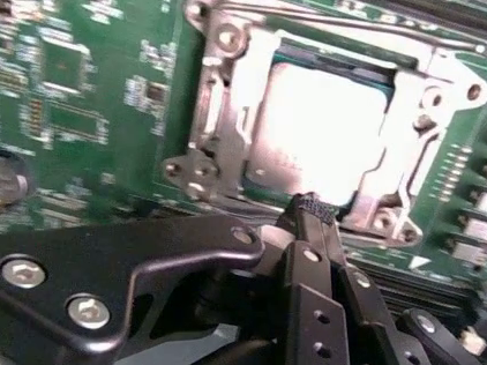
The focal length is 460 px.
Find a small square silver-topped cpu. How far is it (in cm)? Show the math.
Location: (314, 143)
Edge pixels: (259, 121), (379, 150)
Span in the image = sqrt((379 - 259)**2 + (150 - 121)**2) = 123 px
True span ~ 4.2 cm
Distance from the camera = focal length * true span / span in the image = 460 * 4.2 / 123 = 15.7 cm
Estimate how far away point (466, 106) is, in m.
0.15
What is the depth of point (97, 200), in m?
0.18
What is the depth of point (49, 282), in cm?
7.2
